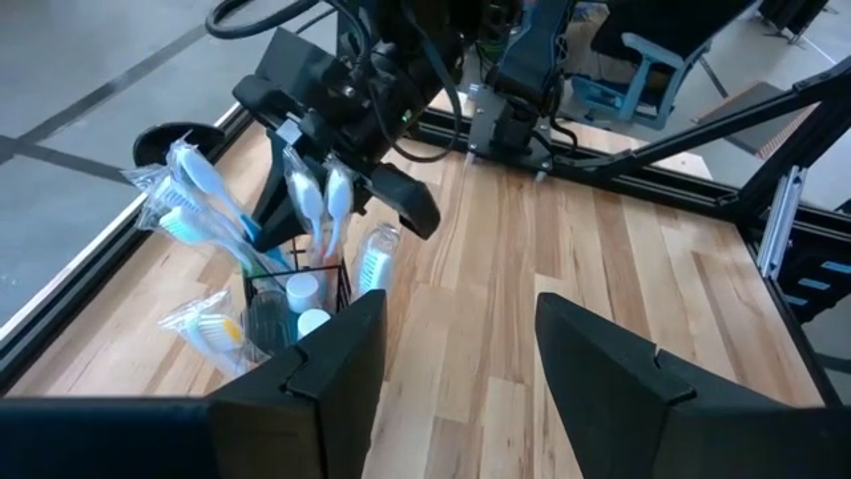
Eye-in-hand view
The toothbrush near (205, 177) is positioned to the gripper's left.
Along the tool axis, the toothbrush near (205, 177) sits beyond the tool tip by 16.4 cm.
